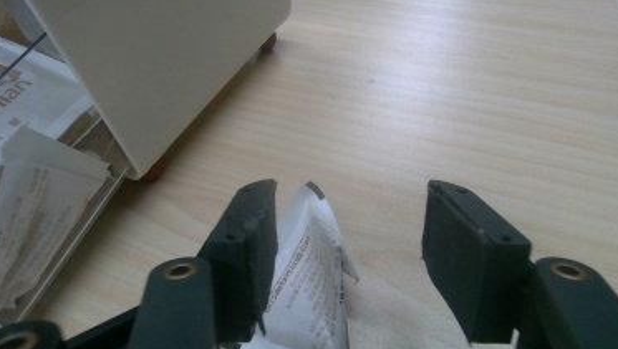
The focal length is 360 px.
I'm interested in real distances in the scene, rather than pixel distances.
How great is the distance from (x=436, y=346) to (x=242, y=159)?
0.119m

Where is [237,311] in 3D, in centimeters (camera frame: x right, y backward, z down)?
(-1.5, -7.4, 2.8)

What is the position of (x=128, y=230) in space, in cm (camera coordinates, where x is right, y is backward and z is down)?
(-7.9, -15.9, 2.5)

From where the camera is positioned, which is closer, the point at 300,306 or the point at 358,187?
the point at 300,306

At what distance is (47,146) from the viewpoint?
115 millimetres

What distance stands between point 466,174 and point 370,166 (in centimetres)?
4.5

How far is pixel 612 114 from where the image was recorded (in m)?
0.187

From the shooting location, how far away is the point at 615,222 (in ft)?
0.479

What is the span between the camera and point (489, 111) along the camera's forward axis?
0.638 feet

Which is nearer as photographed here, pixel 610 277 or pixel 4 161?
pixel 4 161

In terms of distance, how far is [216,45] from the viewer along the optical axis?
176 millimetres

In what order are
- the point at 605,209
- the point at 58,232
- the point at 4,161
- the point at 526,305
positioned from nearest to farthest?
the point at 526,305 → the point at 4,161 → the point at 58,232 → the point at 605,209

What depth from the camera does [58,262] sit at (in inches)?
5.10

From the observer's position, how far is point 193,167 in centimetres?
18.1

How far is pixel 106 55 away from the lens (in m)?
0.123

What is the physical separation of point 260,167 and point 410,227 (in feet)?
0.250

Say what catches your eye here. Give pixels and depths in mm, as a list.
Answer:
- small white sachet [310, 288]: 125 mm
- cream box wall [156, 58]: 143 mm

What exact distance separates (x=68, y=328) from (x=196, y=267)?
0.101m
